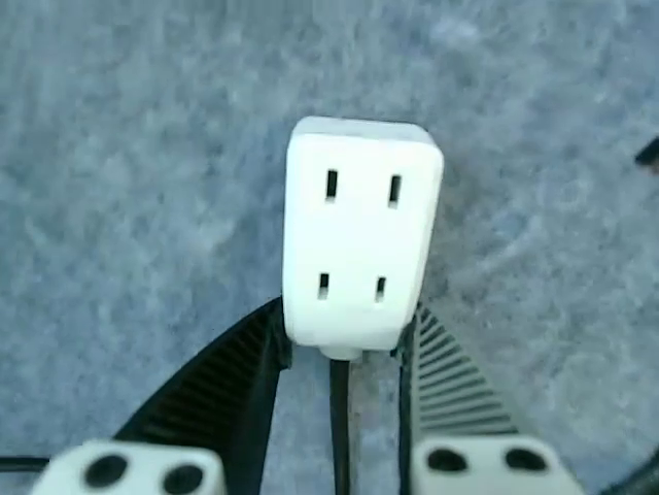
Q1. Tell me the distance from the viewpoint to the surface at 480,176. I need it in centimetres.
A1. roughly 11.4 centimetres

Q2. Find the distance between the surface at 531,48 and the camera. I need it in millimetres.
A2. roughly 101 millimetres

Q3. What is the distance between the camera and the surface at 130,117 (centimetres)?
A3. roughly 10.5 centimetres

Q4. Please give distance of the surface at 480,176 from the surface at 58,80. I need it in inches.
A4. roughly 3.9 inches

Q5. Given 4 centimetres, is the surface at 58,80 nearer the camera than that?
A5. no

